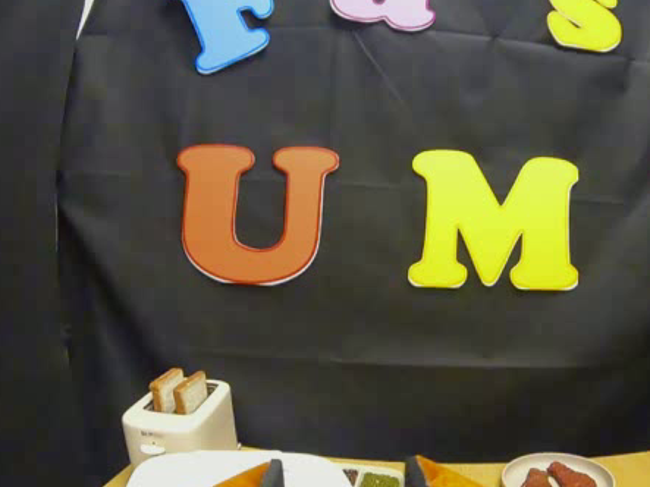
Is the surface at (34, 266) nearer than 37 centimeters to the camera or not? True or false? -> false
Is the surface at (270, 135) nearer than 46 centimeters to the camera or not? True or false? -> false
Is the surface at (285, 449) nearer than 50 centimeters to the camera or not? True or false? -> false
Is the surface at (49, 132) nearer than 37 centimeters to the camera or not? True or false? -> false
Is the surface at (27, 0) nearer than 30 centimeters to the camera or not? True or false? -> false
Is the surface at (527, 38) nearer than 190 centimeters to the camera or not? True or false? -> true
